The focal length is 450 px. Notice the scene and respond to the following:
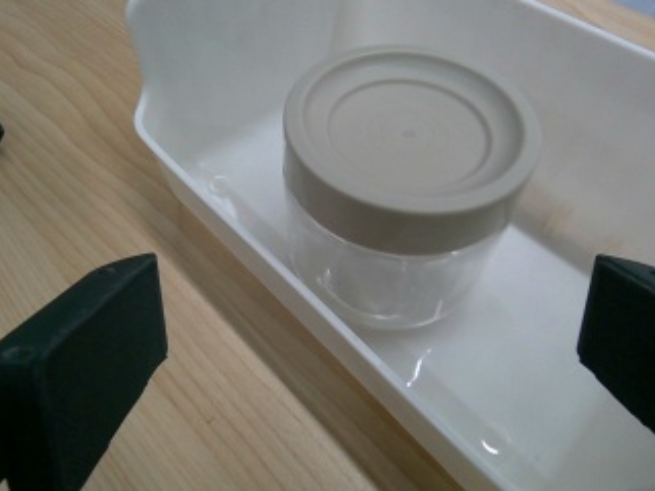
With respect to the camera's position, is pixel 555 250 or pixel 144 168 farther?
pixel 144 168

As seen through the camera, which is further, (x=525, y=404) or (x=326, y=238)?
(x=525, y=404)

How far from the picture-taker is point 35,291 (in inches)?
7.93

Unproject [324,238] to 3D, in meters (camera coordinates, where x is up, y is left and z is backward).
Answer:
(0.002, 0.001, -0.138)

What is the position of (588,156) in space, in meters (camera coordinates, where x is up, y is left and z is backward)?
(0.038, -0.112, -0.190)

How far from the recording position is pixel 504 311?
7.73 inches

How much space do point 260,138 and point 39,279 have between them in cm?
13.2

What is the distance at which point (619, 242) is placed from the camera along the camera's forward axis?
0.647 feet

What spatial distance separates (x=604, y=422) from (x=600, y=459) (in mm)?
14

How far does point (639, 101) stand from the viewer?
16.7 cm

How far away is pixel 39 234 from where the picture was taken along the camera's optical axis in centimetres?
22.0

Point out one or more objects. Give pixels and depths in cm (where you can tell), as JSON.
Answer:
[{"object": "beige lid", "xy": [406, 174], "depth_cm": 12.9}, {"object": "white tray", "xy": [205, 193]}]

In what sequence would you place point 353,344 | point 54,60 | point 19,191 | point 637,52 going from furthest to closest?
point 54,60
point 19,191
point 637,52
point 353,344

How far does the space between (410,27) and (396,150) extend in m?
0.123

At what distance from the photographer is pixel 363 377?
0.159 m

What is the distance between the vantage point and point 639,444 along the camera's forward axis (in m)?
0.167

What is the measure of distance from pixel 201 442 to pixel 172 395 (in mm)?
22

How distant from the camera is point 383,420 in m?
0.172
